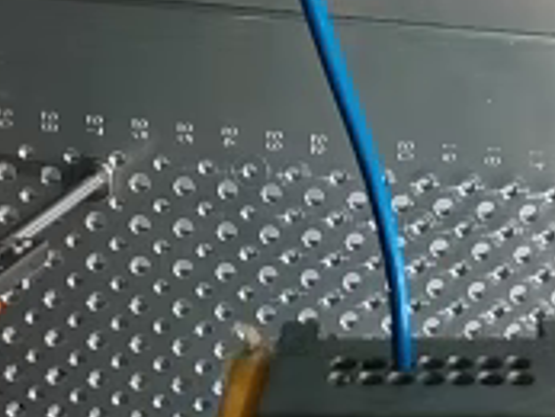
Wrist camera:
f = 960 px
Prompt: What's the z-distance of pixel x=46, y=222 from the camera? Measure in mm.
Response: 390 mm.

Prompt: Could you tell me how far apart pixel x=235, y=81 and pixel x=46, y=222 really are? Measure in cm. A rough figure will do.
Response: 11 cm.

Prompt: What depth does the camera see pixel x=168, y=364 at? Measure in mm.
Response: 483 mm.

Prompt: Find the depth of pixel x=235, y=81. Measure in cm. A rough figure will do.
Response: 44 cm.

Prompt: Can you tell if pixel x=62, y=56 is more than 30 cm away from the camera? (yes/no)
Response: Yes.

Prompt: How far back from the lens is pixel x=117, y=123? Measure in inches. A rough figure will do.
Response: 18 in.

